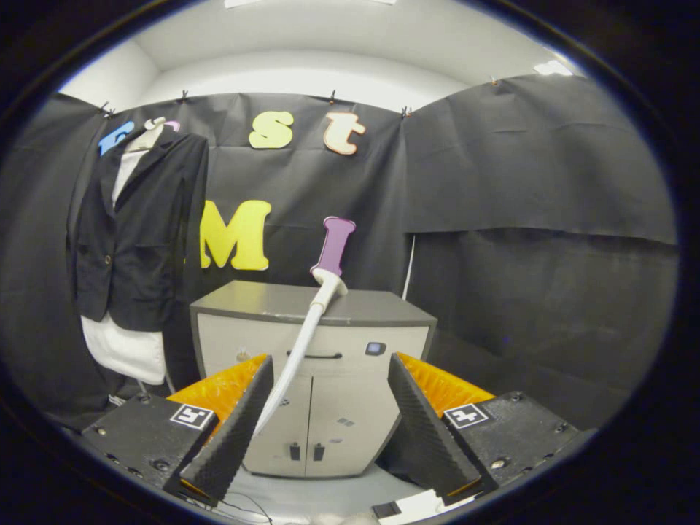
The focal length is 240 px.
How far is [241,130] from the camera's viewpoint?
0.81m

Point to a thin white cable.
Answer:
[409, 270]

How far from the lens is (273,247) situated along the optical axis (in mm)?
914

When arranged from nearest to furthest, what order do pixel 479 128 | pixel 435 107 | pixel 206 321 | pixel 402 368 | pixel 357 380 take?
pixel 402 368
pixel 206 321
pixel 357 380
pixel 479 128
pixel 435 107

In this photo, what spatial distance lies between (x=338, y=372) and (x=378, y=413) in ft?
0.72

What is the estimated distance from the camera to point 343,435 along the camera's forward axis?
1.643ft

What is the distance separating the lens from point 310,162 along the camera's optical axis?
2.971 ft

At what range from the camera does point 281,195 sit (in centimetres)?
89.7

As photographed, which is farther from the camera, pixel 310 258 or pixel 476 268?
pixel 310 258

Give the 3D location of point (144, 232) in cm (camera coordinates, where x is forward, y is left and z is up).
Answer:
(39.5, 49.1, 8.6)

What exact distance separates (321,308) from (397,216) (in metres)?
0.70

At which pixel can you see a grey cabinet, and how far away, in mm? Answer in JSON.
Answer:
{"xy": [371, 350], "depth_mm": 459}

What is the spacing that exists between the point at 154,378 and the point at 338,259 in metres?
0.87

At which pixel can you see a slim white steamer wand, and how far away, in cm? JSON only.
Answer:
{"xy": [304, 343], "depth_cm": 37.7}

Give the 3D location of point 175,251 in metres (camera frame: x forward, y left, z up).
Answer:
(0.457, 0.425, 0.032)

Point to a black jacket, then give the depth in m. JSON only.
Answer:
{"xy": [141, 233], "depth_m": 0.392}

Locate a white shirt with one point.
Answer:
[125, 350]

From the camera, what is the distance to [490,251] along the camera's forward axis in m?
0.63

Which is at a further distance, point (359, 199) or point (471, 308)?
point (359, 199)

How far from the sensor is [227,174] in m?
0.82

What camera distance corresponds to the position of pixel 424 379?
108mm

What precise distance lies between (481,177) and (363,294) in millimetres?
575
